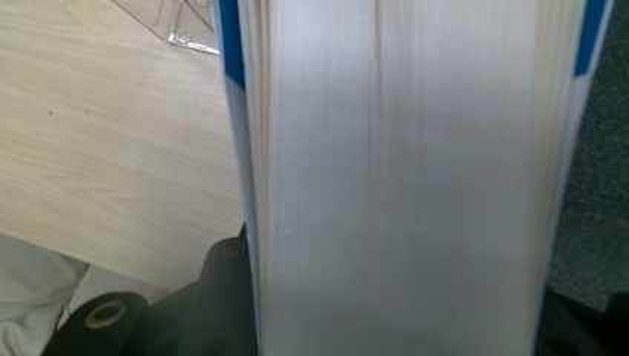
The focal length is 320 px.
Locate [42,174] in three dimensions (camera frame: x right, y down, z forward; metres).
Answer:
(-0.289, -0.003, 0.340)

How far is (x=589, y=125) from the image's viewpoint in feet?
2.88

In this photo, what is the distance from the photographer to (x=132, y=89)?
327 millimetres

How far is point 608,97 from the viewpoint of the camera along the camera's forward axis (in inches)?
34.30

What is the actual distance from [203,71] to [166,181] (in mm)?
116

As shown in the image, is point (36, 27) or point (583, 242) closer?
point (36, 27)

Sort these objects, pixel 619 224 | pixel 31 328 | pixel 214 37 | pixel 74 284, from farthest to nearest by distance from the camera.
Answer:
pixel 619 224 → pixel 74 284 → pixel 31 328 → pixel 214 37

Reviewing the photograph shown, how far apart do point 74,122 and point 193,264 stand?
0.20 m

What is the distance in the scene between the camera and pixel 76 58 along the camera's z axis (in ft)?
1.09

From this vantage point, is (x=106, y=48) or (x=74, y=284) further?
(x=74, y=284)

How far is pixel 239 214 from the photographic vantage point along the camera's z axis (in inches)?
12.49

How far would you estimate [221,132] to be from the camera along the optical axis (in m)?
0.32

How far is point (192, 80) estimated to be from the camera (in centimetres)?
32.1

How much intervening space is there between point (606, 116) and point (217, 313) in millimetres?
1166

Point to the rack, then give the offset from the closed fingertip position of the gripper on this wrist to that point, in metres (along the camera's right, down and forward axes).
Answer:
[174, 24], offset (-0.149, -0.160, 0.210)

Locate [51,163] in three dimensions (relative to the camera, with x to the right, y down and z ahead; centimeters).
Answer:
(-27.8, -1.4, 33.9)

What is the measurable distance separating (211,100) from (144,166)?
9.7 centimetres

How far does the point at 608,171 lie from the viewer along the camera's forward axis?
0.87 meters
